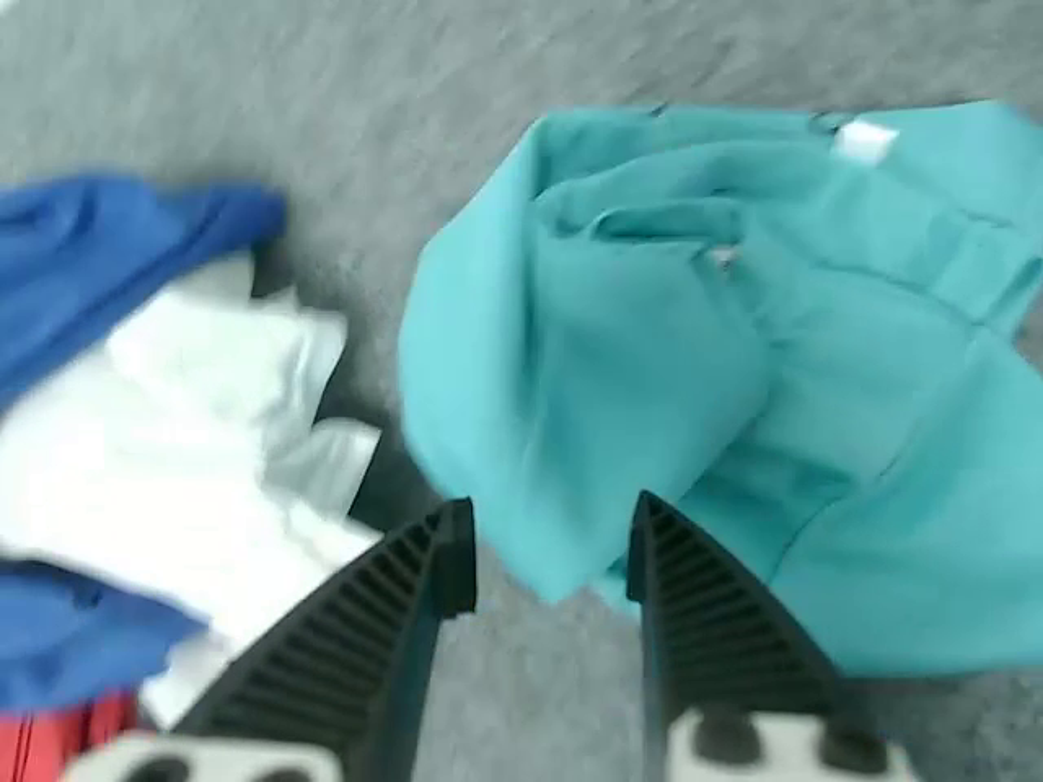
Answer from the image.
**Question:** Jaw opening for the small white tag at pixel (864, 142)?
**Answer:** 0.6 inches

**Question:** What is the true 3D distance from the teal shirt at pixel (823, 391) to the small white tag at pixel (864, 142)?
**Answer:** 3.0 inches

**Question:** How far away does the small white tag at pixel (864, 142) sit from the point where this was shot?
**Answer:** 8.8 inches

